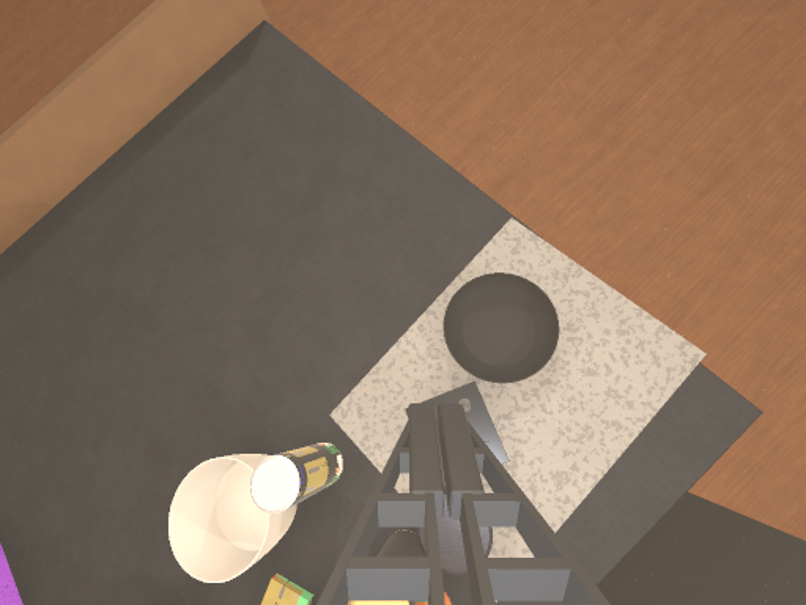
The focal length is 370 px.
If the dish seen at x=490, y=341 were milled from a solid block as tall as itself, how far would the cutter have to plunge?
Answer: 2.8 cm.
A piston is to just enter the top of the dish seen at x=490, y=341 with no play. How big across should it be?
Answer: 13.9 cm.
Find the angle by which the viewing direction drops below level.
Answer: 71°.
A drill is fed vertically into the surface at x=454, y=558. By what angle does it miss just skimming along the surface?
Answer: 90°.
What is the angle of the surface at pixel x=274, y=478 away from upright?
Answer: 90°.
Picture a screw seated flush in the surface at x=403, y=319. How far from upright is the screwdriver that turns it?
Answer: 0°.
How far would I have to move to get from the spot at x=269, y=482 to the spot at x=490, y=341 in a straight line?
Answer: 30.3 cm.
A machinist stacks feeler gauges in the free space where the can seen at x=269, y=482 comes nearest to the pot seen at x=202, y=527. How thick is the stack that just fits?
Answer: 1.4 cm.
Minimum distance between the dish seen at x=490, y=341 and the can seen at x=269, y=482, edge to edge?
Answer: 19.2 cm.
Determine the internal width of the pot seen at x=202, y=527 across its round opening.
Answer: 12.4 cm.
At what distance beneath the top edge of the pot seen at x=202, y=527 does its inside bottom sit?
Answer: 7.2 cm.
